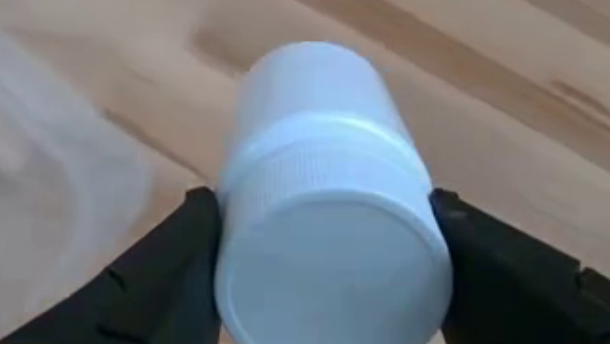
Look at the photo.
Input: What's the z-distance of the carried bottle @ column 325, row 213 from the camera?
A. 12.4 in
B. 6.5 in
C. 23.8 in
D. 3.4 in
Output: D.
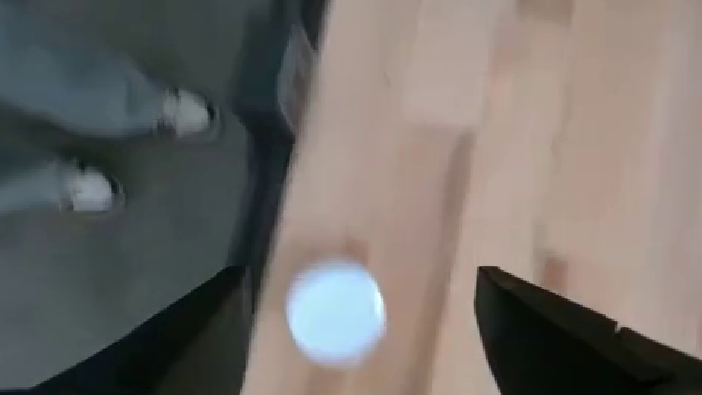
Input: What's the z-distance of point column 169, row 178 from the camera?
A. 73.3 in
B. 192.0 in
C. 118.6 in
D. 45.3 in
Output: D.
